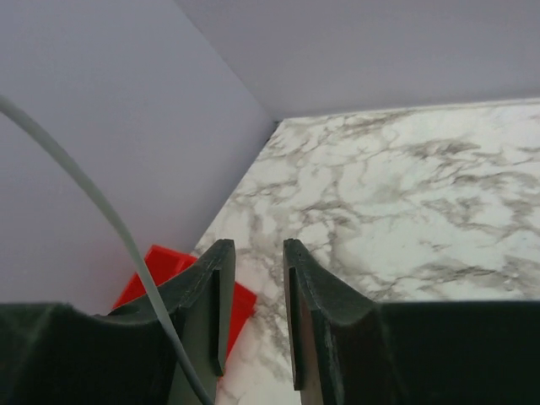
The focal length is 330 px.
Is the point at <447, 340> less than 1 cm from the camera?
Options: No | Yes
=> No
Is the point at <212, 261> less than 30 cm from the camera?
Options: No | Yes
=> Yes
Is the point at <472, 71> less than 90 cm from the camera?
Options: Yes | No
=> Yes
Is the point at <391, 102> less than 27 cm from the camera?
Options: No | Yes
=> No
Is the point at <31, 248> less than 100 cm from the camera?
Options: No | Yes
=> Yes
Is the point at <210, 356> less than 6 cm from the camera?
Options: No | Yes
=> No
